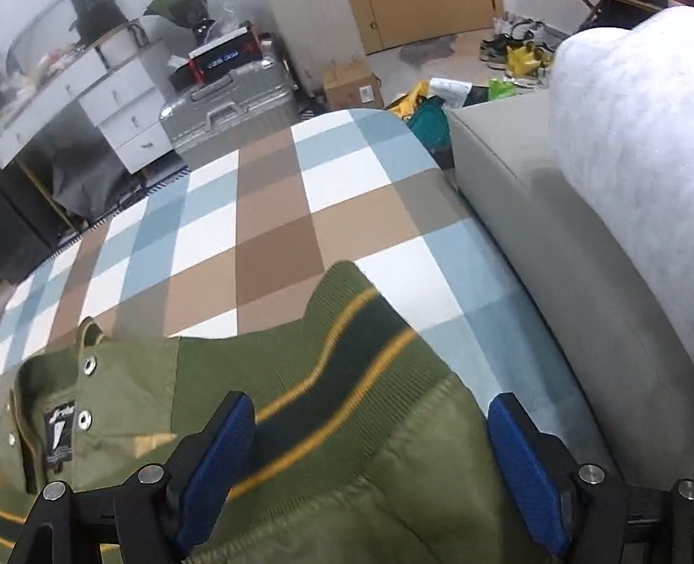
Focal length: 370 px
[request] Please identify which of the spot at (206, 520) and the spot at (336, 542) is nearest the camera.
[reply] the spot at (206, 520)
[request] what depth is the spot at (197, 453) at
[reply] roughly 7.9 centimeters
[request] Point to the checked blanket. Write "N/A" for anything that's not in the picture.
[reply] (272, 217)
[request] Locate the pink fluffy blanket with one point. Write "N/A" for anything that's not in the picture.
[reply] N/A
